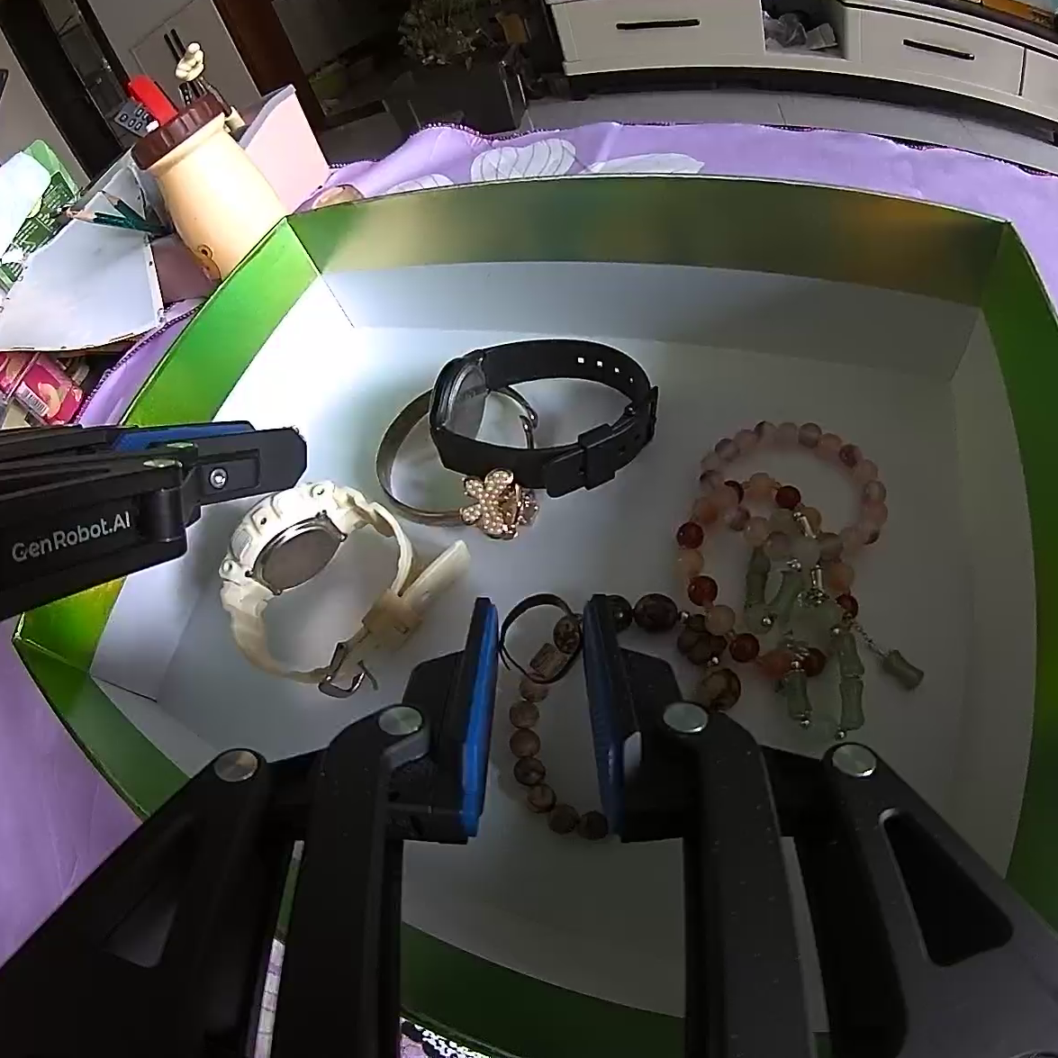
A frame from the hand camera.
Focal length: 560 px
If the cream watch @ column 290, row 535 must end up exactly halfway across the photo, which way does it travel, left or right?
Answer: right
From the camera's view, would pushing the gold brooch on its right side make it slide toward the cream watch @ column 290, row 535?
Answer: yes
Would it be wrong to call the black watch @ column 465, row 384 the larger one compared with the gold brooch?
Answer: no
